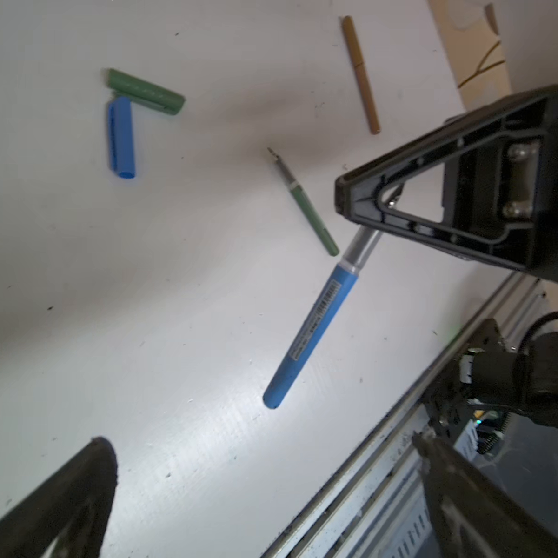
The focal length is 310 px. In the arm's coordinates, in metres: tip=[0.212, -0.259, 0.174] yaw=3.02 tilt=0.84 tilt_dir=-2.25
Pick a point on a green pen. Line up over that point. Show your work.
Green pen: pixel (296, 190)
Spot straight below the gripper: (154, 396)
Gap right in the image ≈ 0.121 m
Gap up in the image ≈ 0.177 m
Image right, in the arm's axes = (cos(yaw), sin(yaw)) = (cos(3.02), sin(3.02)) = (-0.993, 0.121)
Image up, in the arm's axes = (-sin(yaw), cos(yaw)) = (-0.121, -0.993)
Move = gap right * image right + gap up * image up = 0.121 * (-0.993, 0.121) + 0.177 * (-0.121, -0.993) = (-0.142, -0.161) m
New position = tip + move = (0.212, -0.259) + (-0.142, -0.161) = (0.070, -0.420) m
Distance to move = sqrt((-0.142)^2 + (-0.161)^2) = 0.215 m
Lined up to begin with (within 0.02 m)? 0.215 >= 0.02, so no
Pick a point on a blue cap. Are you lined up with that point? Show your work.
Blue cap: pixel (120, 107)
Spot straight below the gripper: (154, 396)
Gap right in the image ≈ -0.043 m
Gap up in the image ≈ 0.200 m
Image right, in the arm's axes = (cos(yaw), sin(yaw)) = (cos(3.02), sin(3.02)) = (-0.993, 0.121)
Image up, in the arm's axes = (-sin(yaw), cos(yaw)) = (-0.121, -0.993)
Move = gap right * image right + gap up * image up = -0.043 * (-0.993, 0.121) + 0.200 * (-0.121, -0.993) = (0.018, -0.204) m
New position = tip + move = (0.212, -0.259) + (0.018, -0.204) = (0.230, -0.463) m
Distance to move = sqrt(0.018^2 + (-0.204)^2) = 0.205 m
Lined up (within 0.02 m)? 0.205 >= 0.02, so no
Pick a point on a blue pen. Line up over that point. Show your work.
Blue pen: pixel (352, 262)
Spot straight below the gripper: (154, 396)
Gap right in the image ≈ 0.054 m
Gap up in the image ≈ 0.067 m
Image right, in the arm's axes = (cos(yaw), sin(yaw)) = (cos(3.02), sin(3.02)) = (-0.993, 0.121)
Image up, in the arm's axes = (-sin(yaw), cos(yaw)) = (-0.121, -0.993)
Move = gap right * image right + gap up * image up = 0.054 * (-0.993, 0.121) + 0.067 * (-0.121, -0.993) = (-0.062, -0.060) m
New position = tip + move = (0.212, -0.259) + (-0.062, -0.060) = (0.150, -0.319) m
Distance to move = sqrt((-0.062)^2 + (-0.060)^2) = 0.086 m
Lined up to begin with (within 0.02 m)? 0.086 >= 0.02, so no
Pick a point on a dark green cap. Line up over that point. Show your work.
Dark green cap: pixel (151, 96)
Spot straight below the gripper: (154, 396)
Gap right in the image ≈ -0.022 m
Gap up in the image ≈ 0.218 m
Image right, in the arm's axes = (cos(yaw), sin(yaw)) = (cos(3.02), sin(3.02)) = (-0.993, 0.121)
Image up, in the arm's axes = (-sin(yaw), cos(yaw)) = (-0.121, -0.993)
Move = gap right * image right + gap up * image up = -0.022 * (-0.993, 0.121) + 0.218 * (-0.121, -0.993) = (-0.005, -0.219) m
New position = tip + move = (0.212, -0.259) + (-0.005, -0.219) = (0.207, -0.478) m
Distance to move = sqrt((-0.005)^2 + (-0.219)^2) = 0.219 m
Lined up to begin with (within 0.02 m)? 0.219 >= 0.02, so no
